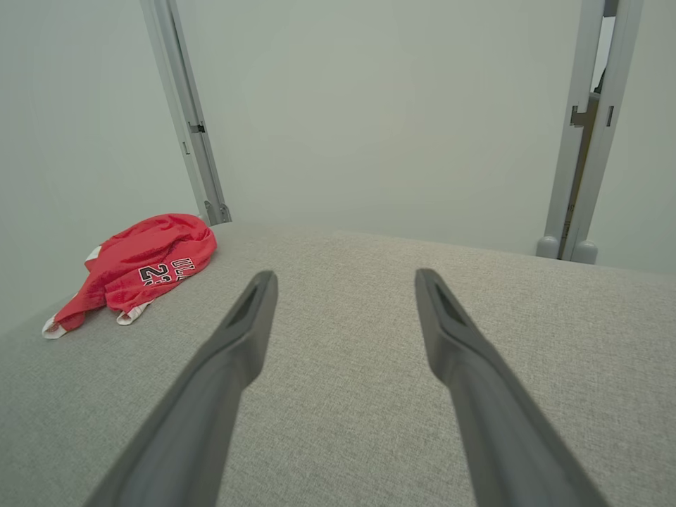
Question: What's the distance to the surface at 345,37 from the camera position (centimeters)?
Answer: approximately 76.4 cm

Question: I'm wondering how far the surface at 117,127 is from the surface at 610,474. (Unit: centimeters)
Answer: approximately 101.2 cm

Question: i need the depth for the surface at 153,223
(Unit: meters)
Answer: approximately 0.534 m

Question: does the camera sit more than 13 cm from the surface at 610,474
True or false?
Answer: true

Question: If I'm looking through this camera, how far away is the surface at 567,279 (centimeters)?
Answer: approximately 37.5 cm

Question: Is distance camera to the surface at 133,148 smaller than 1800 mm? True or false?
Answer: true

